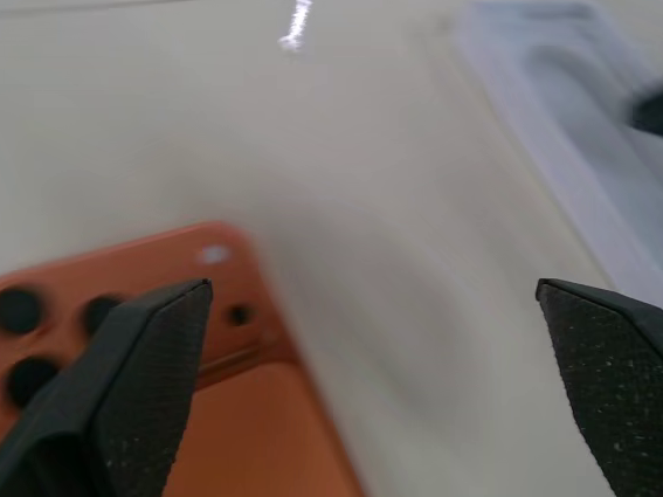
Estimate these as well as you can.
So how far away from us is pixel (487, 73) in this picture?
9.6 in.
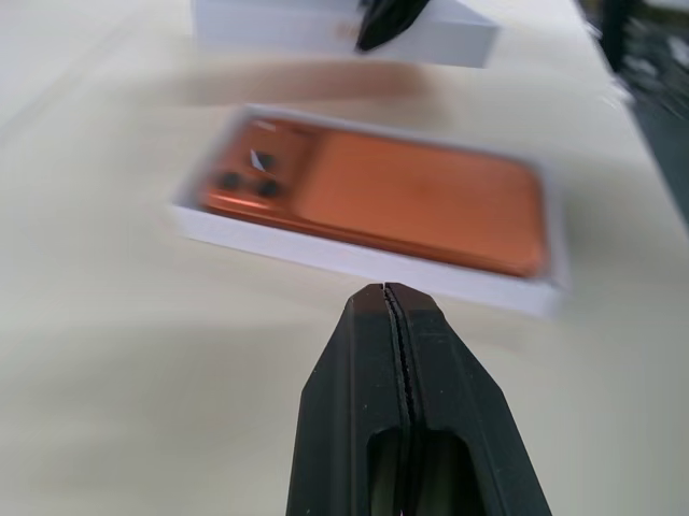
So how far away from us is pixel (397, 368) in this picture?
2.6 in.
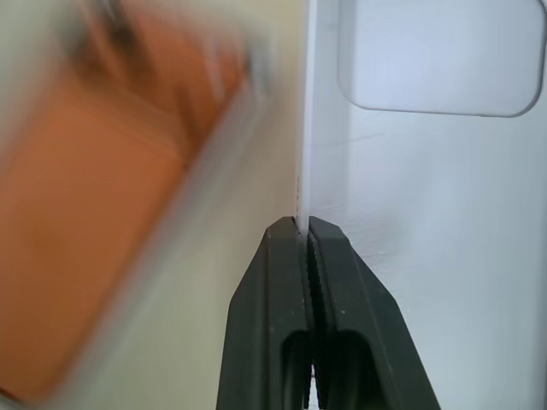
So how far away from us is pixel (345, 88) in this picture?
4.6 in.
